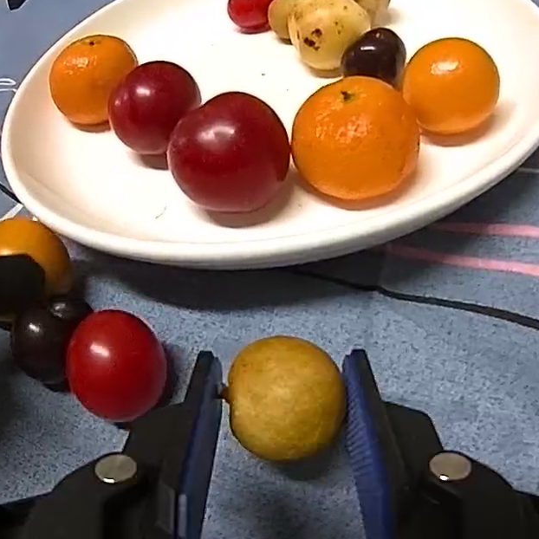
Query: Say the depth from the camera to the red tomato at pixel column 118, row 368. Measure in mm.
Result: 140 millimetres.
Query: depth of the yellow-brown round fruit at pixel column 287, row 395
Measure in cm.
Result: 10.4 centimetres.
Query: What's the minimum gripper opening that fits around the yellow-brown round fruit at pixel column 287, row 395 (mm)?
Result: 25 millimetres.
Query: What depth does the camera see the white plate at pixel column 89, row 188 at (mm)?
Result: 213 millimetres.
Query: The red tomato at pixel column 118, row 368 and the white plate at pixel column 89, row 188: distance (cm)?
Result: 9.9 centimetres.
